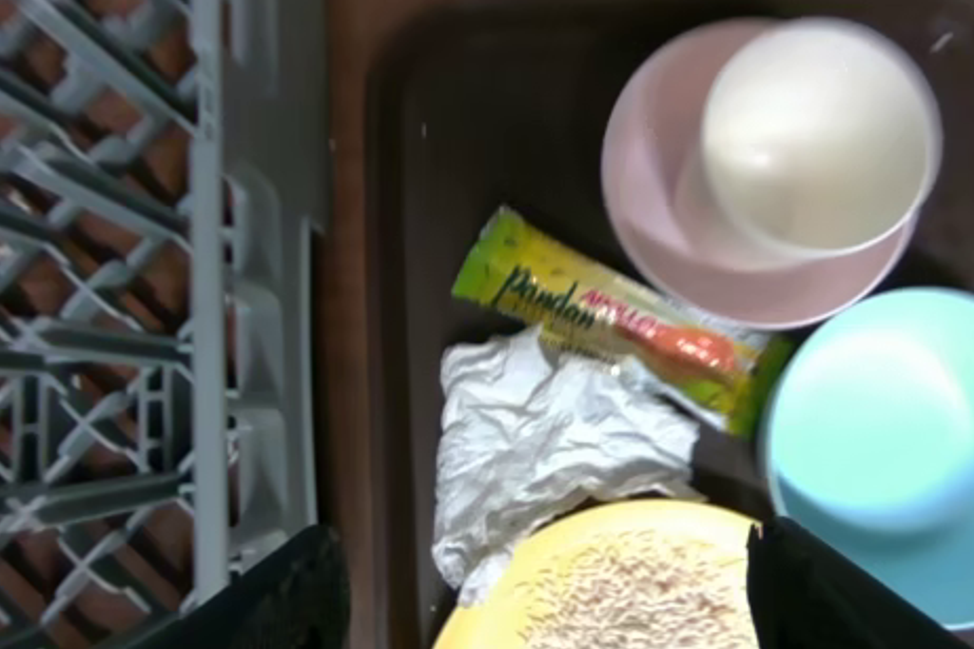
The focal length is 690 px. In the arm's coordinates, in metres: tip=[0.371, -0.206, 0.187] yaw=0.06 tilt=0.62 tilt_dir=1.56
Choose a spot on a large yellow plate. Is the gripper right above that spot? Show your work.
Large yellow plate: at (477, 639)
Going straight down, the gripper lands at: (511, 474)
Error right in the image ~ -0.012 m
Error up in the image ~ -0.063 m
Image right, in the arm's axes = (cos(yaw), sin(yaw)) = (cos(0.06), sin(0.06)) = (0.998, 0.060)
Image up, in the arm's axes = (-sin(yaw), cos(yaw)) = (-0.060, 0.998)
Move = error right * image right + error up * image up = -0.012 * (0.998, 0.060) + (-0.063) * (-0.060, 0.998) = (-0.008, -0.064) m
New position = tip + move = (0.371, -0.206) + (-0.008, -0.064) = (0.363, -0.270) m
Distance to move = sqrt((-0.008)**2 + (-0.064)**2) = 0.064 m
Lined up (within 0.02 m)? 0.064 >= 0.02, so no
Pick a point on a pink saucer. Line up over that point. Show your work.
Pink saucer: at (776, 298)
Going straight down, the gripper lands at: (511, 474)
Error right in the image ~ 0.096 m
Error up in the image ~ 0.065 m
Image right, in the arm's axes = (cos(yaw), sin(yaw)) = (cos(0.06), sin(0.06)) = (0.998, 0.060)
Image up, in the arm's axes = (-sin(yaw), cos(yaw)) = (-0.060, 0.998)
Move = error right * image right + error up * image up = 0.096 * (0.998, 0.060) + 0.065 * (-0.060, 0.998) = (0.092, 0.071) m
New position = tip + move = (0.371, -0.206) + (0.092, 0.071) = (0.463, -0.135) m
Distance to move = sqrt(0.092**2 + 0.071**2) = 0.116 m
Lined up before moving (within 0.02 m)? 0.116 >= 0.02, so no
